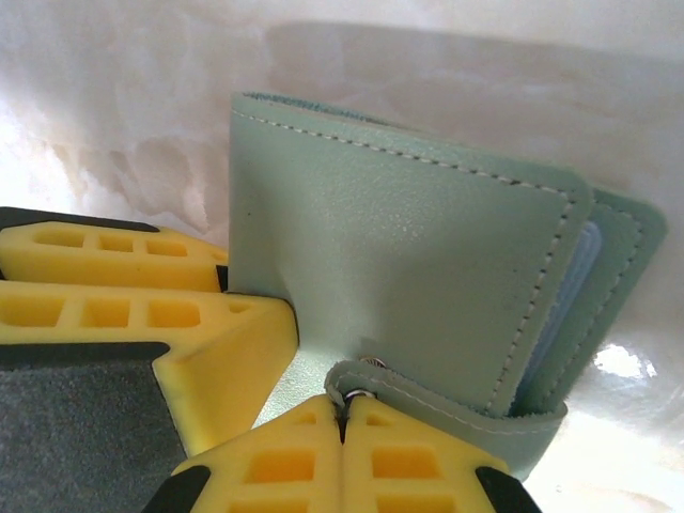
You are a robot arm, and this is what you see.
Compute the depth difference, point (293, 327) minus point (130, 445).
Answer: by 0.027 meters
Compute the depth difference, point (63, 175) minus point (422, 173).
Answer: by 0.093 meters
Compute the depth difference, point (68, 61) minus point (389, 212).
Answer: by 0.059 meters
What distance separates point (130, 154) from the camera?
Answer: Roughly 0.135 meters.
